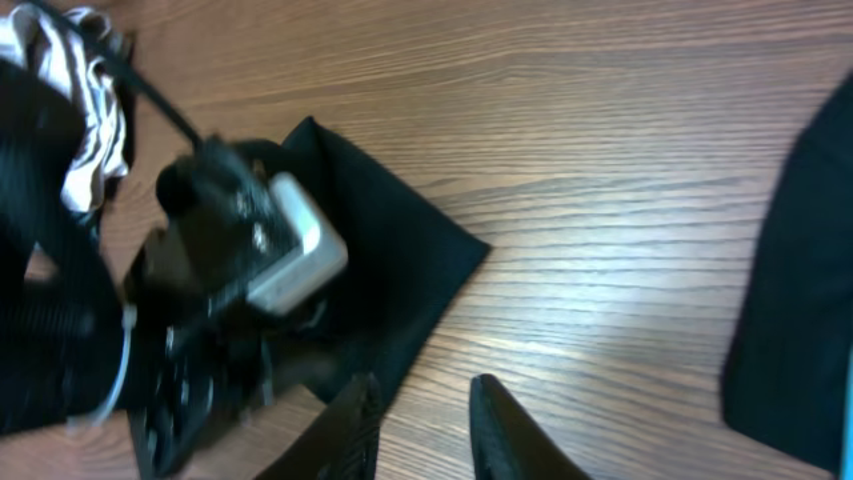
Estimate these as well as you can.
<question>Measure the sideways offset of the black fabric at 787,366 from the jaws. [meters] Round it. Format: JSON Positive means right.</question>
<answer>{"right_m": 0.20}</answer>
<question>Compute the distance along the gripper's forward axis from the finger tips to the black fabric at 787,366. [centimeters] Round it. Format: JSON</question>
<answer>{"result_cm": 12}</answer>
